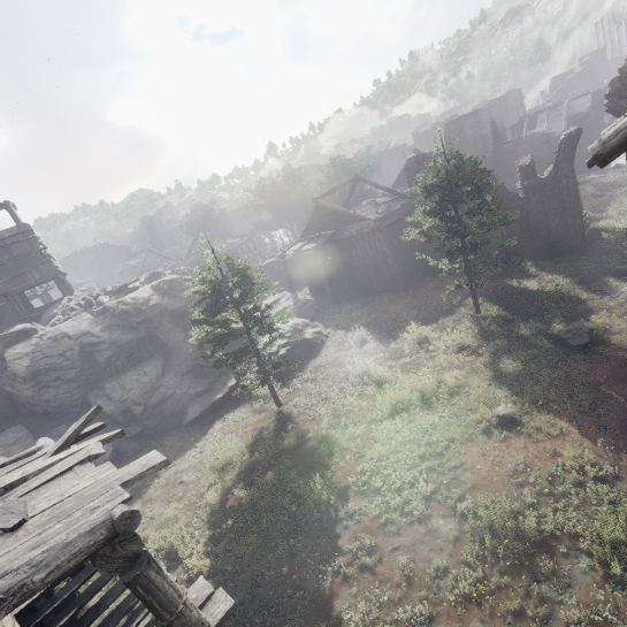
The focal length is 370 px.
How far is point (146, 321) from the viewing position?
20.7 meters

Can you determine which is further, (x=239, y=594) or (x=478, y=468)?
(x=478, y=468)

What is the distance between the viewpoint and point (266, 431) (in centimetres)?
1581

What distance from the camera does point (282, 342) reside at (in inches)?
825

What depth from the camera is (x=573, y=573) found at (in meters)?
7.31

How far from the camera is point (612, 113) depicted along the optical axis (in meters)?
18.2

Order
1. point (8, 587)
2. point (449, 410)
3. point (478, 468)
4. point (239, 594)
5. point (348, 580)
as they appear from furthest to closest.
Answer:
point (449, 410)
point (478, 468)
point (239, 594)
point (348, 580)
point (8, 587)

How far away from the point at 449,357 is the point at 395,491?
6.97m

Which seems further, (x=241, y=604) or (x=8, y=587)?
(x=241, y=604)

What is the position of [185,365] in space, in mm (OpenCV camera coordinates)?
(-6923, 2804, 20587)

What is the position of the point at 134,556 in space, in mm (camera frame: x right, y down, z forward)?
(-2464, 3348, 5316)

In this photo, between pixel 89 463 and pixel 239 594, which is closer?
pixel 89 463

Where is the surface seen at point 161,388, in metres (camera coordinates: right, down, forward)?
(-7.68, 3.79, 19.29)

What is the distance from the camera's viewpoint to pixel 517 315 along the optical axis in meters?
17.3

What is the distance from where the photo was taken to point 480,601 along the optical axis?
7.48 meters

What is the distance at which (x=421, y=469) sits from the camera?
11.1 m

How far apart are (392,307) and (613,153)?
16729mm

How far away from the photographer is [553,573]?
744cm

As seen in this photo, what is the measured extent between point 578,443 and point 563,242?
55.0 feet

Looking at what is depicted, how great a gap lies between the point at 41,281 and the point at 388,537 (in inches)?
1143

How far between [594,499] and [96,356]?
837 inches

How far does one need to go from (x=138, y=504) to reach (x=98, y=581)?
6.20 meters

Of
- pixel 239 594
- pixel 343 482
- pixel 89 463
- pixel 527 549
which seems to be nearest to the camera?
pixel 89 463
